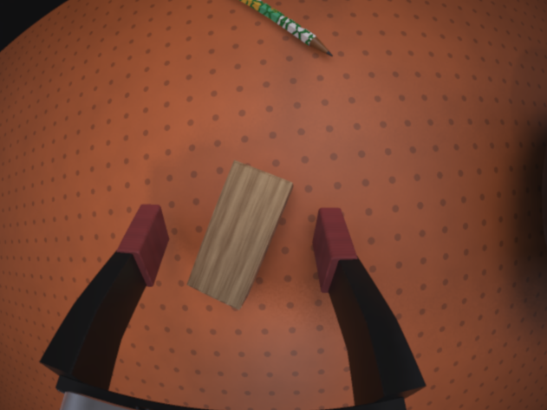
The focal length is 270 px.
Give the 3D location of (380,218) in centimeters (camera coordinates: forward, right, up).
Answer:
(14.2, 5.9, -0.7)

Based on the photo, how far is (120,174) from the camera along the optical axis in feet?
0.514

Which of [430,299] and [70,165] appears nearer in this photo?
[430,299]

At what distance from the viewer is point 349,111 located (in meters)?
0.144

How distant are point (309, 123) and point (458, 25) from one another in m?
0.147

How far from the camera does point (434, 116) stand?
0.139 m

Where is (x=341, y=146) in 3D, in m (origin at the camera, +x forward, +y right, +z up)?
(0.144, 0.038, 0.032)

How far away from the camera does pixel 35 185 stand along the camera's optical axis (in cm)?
16.6

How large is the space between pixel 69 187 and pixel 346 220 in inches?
7.63

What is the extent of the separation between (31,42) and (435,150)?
15.56 inches

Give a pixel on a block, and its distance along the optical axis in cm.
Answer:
(239, 234), 12.3 cm

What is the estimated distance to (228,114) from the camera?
15.0 cm

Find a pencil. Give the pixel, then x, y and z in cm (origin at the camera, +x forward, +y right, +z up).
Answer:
(284, 22), at (14.0, 0.8, 11.2)

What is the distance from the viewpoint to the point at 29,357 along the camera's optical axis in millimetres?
169

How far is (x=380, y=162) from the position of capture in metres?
0.142

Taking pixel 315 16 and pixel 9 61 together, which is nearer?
pixel 315 16

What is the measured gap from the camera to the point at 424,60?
13.9 centimetres

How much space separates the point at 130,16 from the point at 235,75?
0.119 metres
